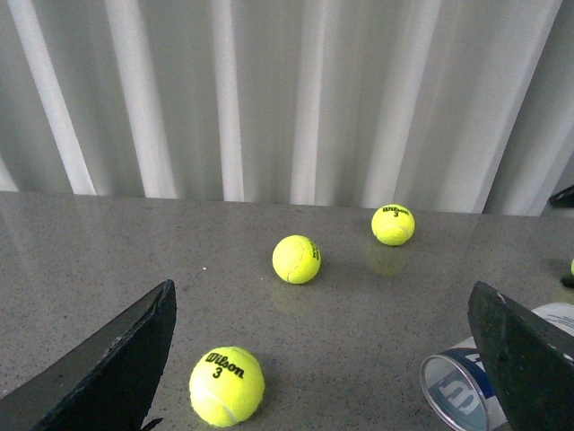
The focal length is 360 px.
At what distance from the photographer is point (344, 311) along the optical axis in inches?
18.32

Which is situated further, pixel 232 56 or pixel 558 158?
pixel 558 158

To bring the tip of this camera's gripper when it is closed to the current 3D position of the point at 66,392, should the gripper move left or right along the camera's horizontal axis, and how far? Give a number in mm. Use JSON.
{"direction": "left", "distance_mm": 47}

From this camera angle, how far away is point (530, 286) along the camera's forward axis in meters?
0.533

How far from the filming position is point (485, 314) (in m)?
0.093

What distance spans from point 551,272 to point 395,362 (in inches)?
13.90

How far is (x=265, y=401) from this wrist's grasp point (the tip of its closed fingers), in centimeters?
29.7

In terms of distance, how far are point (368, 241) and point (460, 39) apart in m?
0.350

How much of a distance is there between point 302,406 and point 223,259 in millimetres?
255

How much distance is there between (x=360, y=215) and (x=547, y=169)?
349mm

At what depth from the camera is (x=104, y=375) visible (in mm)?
67

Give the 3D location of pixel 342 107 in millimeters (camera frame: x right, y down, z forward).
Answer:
(94, -192, 607)

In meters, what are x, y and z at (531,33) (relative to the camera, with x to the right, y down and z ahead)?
(0.369, -0.282, 0.534)

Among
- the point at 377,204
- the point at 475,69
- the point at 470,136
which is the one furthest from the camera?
the point at 377,204

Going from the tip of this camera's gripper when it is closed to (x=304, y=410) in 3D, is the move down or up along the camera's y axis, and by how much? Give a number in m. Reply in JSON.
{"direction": "down", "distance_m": 0.163}

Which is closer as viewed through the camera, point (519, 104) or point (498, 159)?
point (519, 104)

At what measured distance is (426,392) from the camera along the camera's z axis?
354 mm

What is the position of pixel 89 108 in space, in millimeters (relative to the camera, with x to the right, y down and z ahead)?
(-342, -195, 615)

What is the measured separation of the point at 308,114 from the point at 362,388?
42.9 centimetres

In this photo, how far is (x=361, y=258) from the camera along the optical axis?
1.867ft

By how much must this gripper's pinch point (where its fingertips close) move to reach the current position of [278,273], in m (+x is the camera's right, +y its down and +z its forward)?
(-0.020, 0.050, 0.388)

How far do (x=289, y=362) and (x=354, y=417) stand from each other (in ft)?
0.288

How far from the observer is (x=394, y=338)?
0.430 meters

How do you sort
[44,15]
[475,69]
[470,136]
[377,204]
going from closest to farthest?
1. [44,15]
2. [475,69]
3. [470,136]
4. [377,204]

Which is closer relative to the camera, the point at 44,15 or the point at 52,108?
the point at 44,15

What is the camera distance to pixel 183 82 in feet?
1.971

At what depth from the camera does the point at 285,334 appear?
1.401 feet
